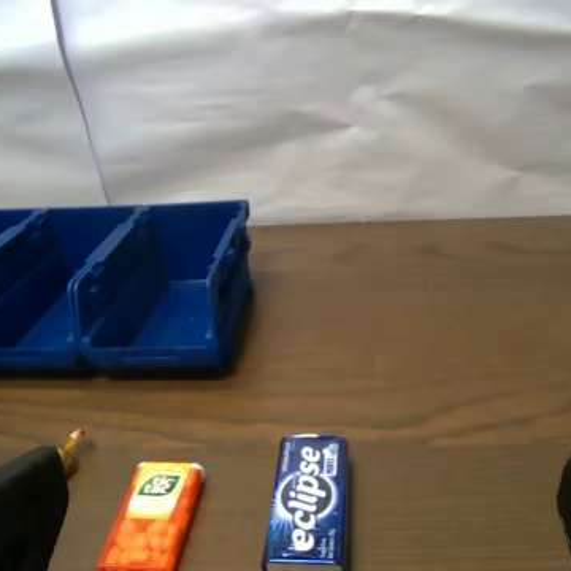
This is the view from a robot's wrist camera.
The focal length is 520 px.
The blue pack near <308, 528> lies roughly 17 cm from the fingertips.
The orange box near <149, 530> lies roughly 20 cm from the fingertips.
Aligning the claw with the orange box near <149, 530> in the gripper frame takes 9 cm to the left and 16 cm down.
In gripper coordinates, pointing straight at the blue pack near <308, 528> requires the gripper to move down.
